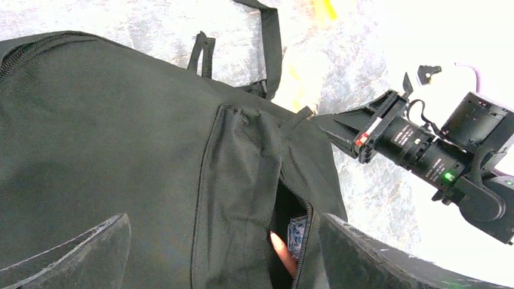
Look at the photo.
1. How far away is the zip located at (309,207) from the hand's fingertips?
~139 millimeters
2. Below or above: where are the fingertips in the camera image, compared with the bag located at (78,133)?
Below
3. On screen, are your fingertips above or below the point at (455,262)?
Above
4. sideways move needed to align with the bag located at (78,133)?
Left: 110 millimeters
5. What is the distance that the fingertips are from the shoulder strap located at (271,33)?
~380 millimeters
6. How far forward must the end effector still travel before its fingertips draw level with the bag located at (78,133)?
~102 millimeters
